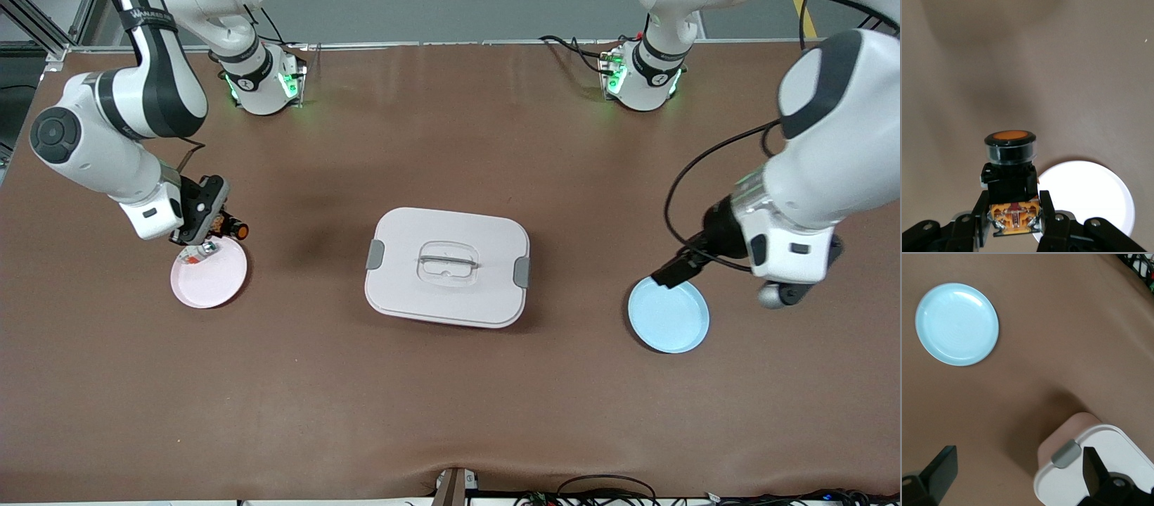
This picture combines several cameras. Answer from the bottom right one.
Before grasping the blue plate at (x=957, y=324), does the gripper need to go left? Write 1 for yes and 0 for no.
1
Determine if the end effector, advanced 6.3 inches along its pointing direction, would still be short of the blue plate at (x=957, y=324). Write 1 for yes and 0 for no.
1
